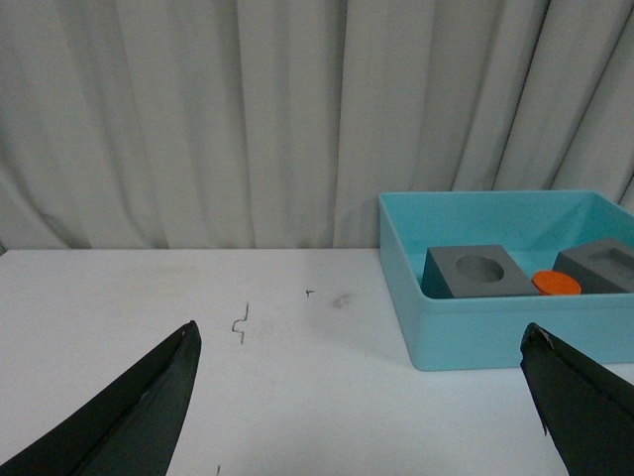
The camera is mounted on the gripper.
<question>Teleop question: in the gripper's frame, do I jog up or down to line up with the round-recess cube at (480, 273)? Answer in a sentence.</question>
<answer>Move down.</answer>
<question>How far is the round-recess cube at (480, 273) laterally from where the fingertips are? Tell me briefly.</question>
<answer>Just about 173 millimeters to the right.</answer>
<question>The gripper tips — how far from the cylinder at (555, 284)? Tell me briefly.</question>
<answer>About 391 millimeters.</answer>
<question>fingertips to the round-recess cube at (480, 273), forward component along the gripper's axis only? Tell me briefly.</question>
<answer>Approx. 283 millimeters.</answer>
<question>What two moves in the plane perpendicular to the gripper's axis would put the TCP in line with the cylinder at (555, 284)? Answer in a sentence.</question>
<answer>Shift 240 millimeters to the right and 172 millimeters down.</answer>
